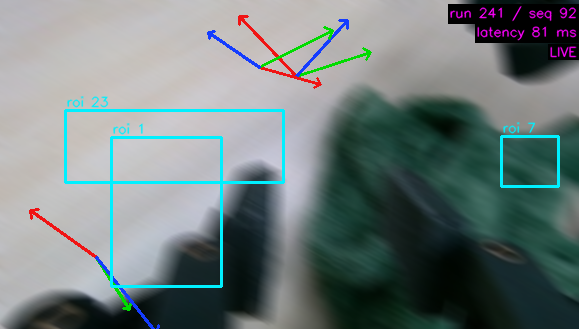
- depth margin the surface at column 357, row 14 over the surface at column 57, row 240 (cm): 14
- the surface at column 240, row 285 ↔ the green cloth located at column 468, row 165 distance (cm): 13
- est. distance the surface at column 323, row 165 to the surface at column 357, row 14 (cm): 16
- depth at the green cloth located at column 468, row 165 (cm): 16
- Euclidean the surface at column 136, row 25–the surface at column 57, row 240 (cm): 16
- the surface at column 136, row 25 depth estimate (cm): 25
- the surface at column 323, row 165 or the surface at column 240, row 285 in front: surface at column 240, row 285
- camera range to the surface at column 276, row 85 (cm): 24
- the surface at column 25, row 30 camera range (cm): 23
